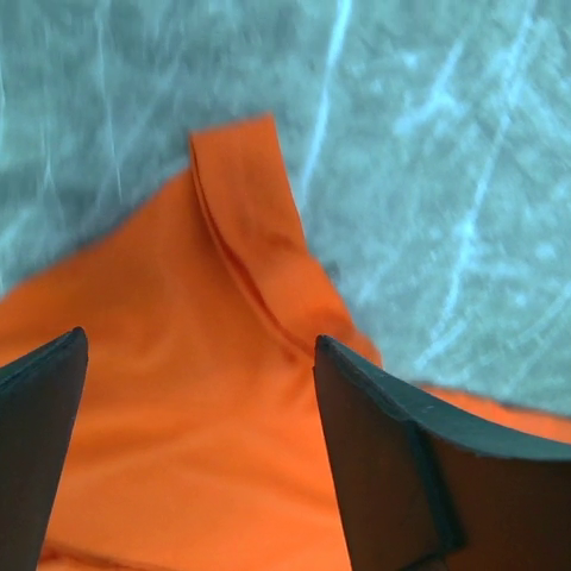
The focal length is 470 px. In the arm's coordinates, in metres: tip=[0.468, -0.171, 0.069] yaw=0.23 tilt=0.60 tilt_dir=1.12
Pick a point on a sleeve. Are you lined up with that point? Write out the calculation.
Sleeve: pixel (249, 202)
Spot straight below the gripper: (154, 283)
Offset right in the image ≈ 0.040 m
Offset up in the image ≈ 0.032 m
Image right, in the arm's axes = (cos(yaw), sin(yaw)) = (cos(0.23), sin(0.23)) = (0.974, 0.228)
Image up, in the arm's axes = (-sin(yaw), cos(yaw)) = (-0.228, 0.974)
Move = offset right * image right + offset up * image up = 0.040 * (0.974, 0.228) + 0.032 * (-0.228, 0.974) = (0.032, 0.040) m
Target = tip + move = (0.468, -0.171) + (0.032, 0.040) = (0.500, -0.131) m
Length of the move = sqrt(0.032^2 + 0.040^2) = 0.051 m
Lined up (within 0.02 m)? 0.051 >= 0.02, so no
